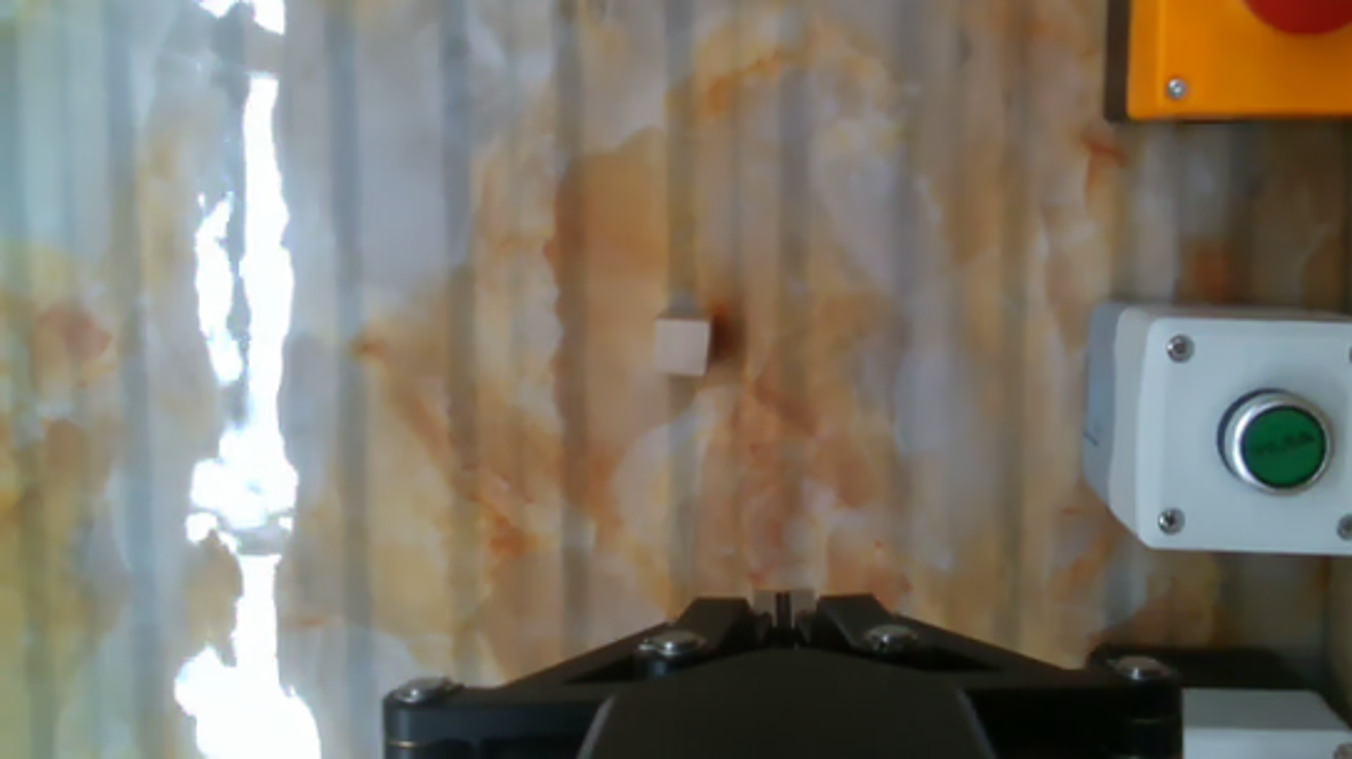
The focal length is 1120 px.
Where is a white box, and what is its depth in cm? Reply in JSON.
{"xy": [1303, 357], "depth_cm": 33.3}
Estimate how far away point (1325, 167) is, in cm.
40.0
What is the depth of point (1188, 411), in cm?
33.6
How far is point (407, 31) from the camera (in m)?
0.400
